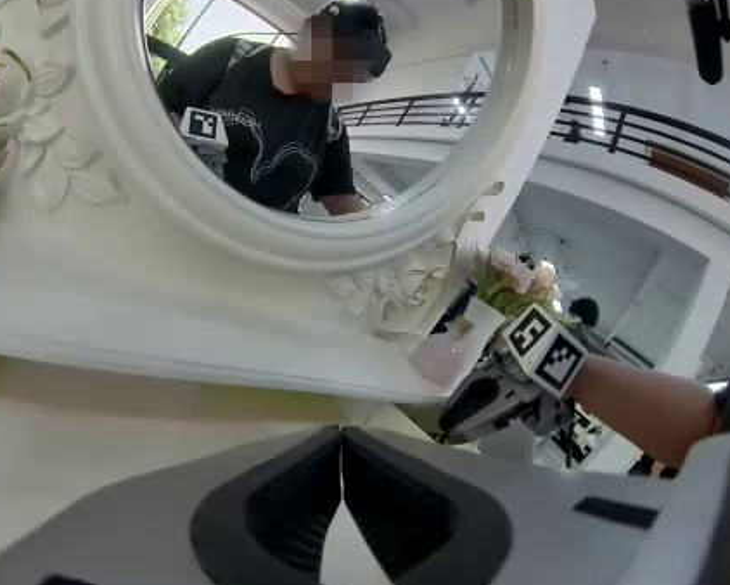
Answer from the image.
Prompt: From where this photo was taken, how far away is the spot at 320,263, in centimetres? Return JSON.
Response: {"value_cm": 27.5}

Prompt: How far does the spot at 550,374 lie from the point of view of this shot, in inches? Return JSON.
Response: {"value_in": 10.1}

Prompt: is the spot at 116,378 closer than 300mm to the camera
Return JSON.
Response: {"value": true}

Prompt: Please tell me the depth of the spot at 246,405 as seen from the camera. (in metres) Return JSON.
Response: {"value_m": 0.247}

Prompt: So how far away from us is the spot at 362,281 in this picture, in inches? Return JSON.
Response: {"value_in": 13.5}

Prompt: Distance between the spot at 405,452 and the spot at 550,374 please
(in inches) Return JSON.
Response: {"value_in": 10.4}

